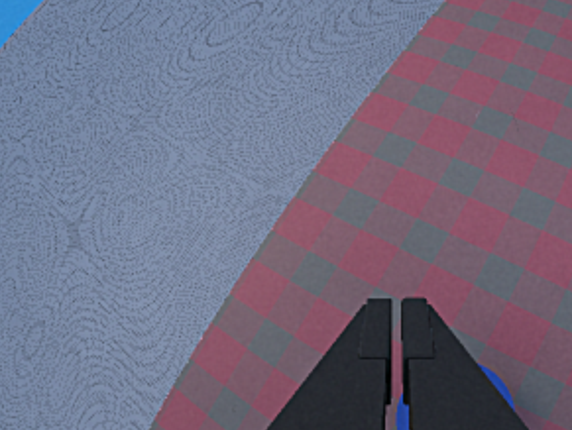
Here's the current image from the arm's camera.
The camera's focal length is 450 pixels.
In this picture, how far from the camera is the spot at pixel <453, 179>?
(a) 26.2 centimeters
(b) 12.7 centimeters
(a)

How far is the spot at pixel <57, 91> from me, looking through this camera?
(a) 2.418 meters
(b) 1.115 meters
(a)

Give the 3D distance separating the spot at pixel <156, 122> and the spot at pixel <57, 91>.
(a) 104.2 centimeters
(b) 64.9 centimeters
(a)

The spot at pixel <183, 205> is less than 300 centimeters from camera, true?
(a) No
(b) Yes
(b)

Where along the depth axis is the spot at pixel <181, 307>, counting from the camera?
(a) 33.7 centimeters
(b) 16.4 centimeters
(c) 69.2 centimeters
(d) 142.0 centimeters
(d)

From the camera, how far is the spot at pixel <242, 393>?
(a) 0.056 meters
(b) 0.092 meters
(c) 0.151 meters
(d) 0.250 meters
(d)

